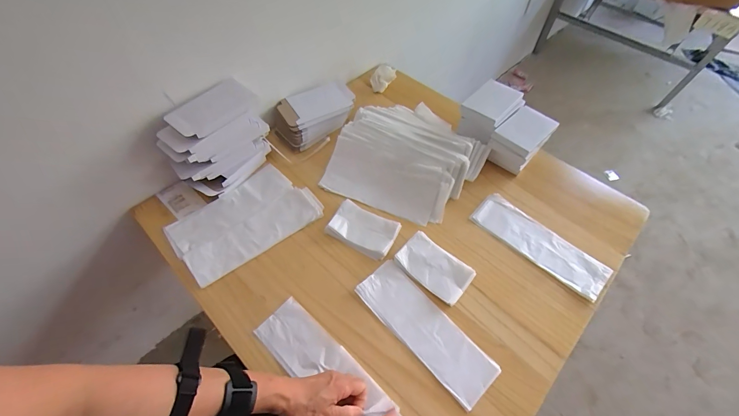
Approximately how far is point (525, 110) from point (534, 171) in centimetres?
13.4

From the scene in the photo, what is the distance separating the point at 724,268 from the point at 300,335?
1.411 meters

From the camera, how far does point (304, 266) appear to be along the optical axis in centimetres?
58.8

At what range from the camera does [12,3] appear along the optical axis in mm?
327

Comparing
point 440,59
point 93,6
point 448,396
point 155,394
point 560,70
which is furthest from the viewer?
point 560,70

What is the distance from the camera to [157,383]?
0.294 metres

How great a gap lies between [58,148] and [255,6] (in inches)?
15.14

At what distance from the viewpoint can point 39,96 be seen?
0.432m

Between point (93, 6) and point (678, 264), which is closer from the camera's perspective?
point (93, 6)

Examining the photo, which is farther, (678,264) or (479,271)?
(678,264)

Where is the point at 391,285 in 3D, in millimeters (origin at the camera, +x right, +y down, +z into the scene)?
(38, 136, 560)

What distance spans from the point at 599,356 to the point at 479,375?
2.323 feet

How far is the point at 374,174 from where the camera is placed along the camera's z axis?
680 millimetres

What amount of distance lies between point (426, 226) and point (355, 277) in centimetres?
17.4

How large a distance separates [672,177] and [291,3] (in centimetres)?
152.6

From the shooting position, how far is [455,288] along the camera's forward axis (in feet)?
1.806

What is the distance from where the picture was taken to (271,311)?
54.2 cm

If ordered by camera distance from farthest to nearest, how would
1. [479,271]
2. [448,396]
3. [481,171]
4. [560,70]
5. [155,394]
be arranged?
[560,70] → [481,171] → [479,271] → [448,396] → [155,394]

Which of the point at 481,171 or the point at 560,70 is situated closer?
the point at 481,171

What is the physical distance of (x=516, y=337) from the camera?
52.3cm

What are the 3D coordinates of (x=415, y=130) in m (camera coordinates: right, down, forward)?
(0.099, -0.167, 0.692)

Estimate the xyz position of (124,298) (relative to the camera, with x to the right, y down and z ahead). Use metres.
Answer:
(-0.609, 0.224, 0.790)

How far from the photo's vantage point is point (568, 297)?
0.551 meters
